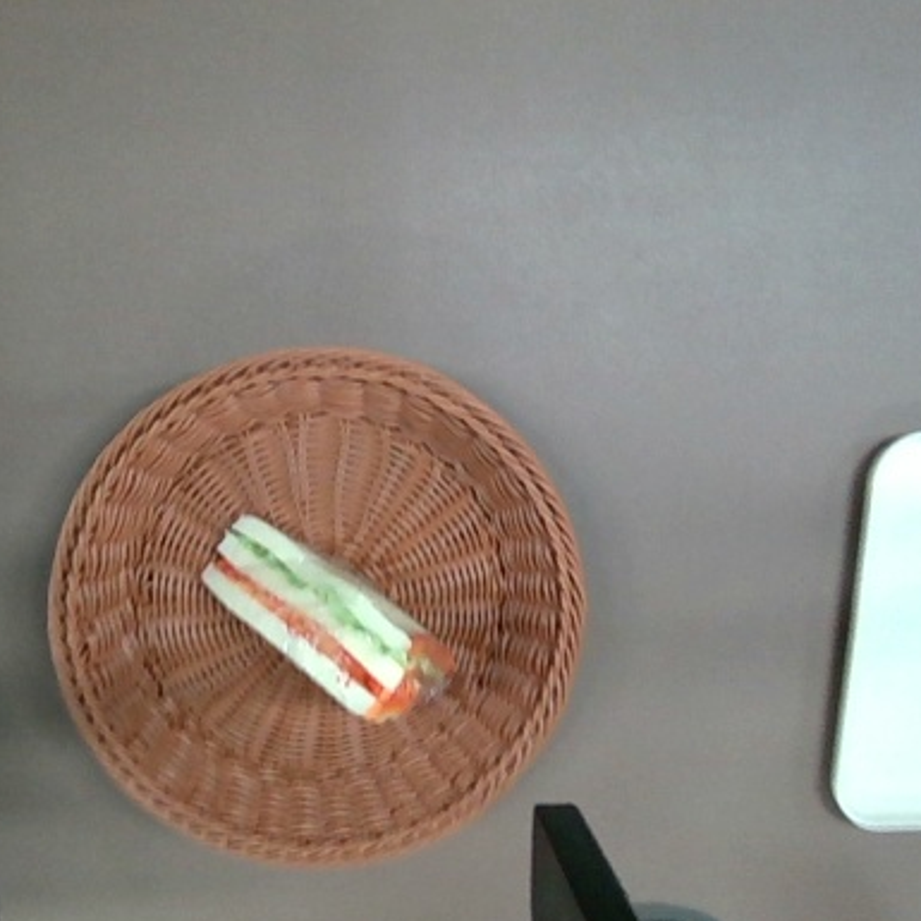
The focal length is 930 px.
Operator: If your backpack had only a little room left, which would be easier to squeeze in: the sandwich or the basket near (194,771)? Answer in JSON.
Robot: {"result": "the sandwich"}
Operator: Would the sandwich fit inside a box that only just holds the basket near (194,771)? Answer in JSON.
Robot: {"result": "yes"}
